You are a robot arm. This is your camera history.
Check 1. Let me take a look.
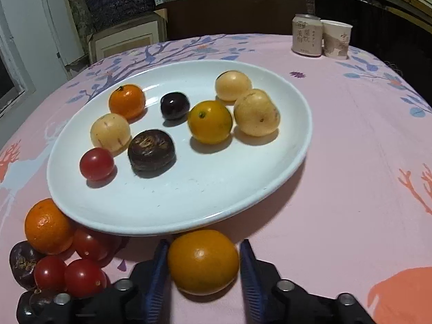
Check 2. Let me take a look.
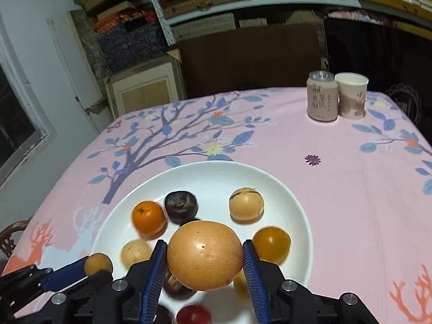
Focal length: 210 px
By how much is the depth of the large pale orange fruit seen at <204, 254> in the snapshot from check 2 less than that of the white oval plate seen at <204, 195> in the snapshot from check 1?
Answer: 1.8 inches
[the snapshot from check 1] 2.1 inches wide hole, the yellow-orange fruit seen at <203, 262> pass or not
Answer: yes
